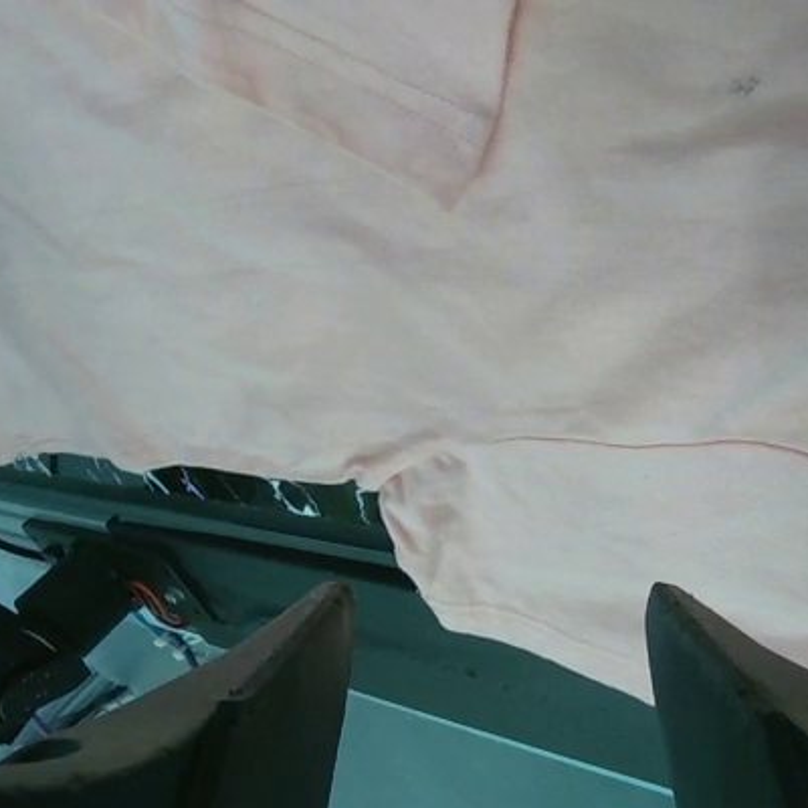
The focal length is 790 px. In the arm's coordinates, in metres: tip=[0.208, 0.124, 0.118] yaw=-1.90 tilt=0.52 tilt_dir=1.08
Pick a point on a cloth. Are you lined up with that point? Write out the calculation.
Cloth: pixel (708, 297)
Where the gripper would land: (694, 317)
Gap right in the picture ≈ 0.003 m
Gap up in the picture ≈ 0.006 m
Picture right, in the arm's axes = (cos(yaw), sin(yaw)) = (cos(-1.90), sin(-1.90)) = (-0.323, -0.946)
Picture up, in the arm's axes = (-sin(yaw), cos(yaw)) = (0.946, -0.323)
Move = gap right × picture right + gap up × picture up = 0.003 × (-0.323, -0.946) + 0.006 × (0.946, -0.323) = (0.005, -0.005) m
New position = tip + move = (0.208, 0.124) + (0.005, -0.005) = (0.213, 0.119) m
Distance to move = √(0.005² + (-0.005)²) = 0.007 m
Lined up (within 0.02 m)? 0.007 < 0.02, so yes
